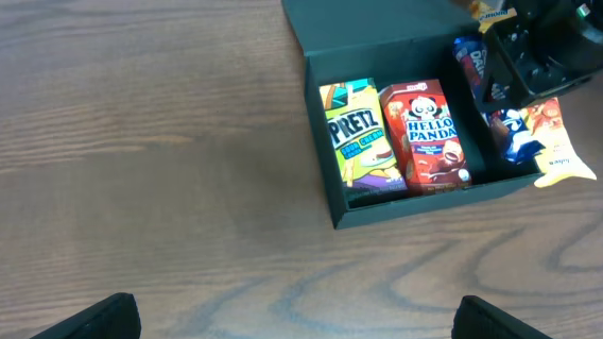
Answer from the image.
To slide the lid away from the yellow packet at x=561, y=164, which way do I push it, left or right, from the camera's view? Left.
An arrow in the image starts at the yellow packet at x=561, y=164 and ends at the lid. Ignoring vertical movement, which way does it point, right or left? Left.
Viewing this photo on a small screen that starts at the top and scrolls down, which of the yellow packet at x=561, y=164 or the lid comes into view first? The lid.
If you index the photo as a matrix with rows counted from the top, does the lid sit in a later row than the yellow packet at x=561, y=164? No.
